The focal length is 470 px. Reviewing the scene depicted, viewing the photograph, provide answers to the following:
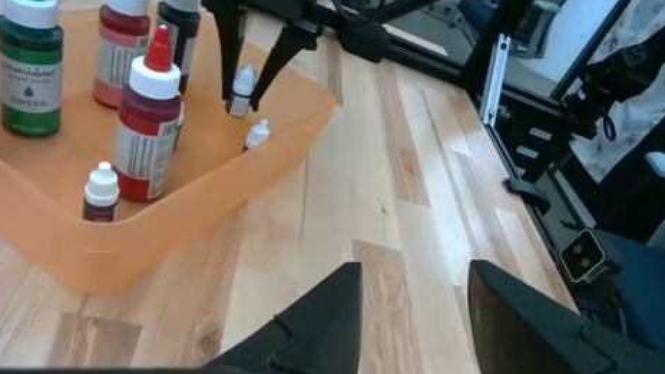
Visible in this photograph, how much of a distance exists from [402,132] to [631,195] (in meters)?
2.197

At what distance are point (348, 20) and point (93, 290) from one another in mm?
254

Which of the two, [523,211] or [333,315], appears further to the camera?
[523,211]

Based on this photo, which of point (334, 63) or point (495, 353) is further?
point (334, 63)

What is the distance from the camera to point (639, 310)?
3.317 ft

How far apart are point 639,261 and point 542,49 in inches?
104.18

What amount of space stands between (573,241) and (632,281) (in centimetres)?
85.3

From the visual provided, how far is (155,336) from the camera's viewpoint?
26.8 centimetres

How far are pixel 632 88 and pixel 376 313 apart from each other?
0.710m

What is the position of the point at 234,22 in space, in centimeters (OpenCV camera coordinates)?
(-7.1, -12.1, 35.5)

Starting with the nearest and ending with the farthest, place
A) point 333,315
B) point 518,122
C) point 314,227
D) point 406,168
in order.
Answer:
point 333,315 → point 314,227 → point 406,168 → point 518,122

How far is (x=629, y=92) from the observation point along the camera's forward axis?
0.782 metres

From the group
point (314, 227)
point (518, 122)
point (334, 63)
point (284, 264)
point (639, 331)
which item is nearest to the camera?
point (284, 264)

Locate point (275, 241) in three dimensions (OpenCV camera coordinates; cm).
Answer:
(-4.2, 4.2, 35.8)

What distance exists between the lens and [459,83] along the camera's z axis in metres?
0.799

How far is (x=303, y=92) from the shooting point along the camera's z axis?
0.439 m

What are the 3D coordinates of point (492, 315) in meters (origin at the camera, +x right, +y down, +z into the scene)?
(0.030, 0.024, 0.084)

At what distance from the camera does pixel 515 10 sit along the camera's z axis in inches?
28.33

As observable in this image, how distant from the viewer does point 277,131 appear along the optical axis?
0.470 metres

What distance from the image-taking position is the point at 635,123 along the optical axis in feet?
7.997

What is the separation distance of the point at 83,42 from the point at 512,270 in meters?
0.423

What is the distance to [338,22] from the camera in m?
0.367

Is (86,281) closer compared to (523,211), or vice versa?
(86,281)
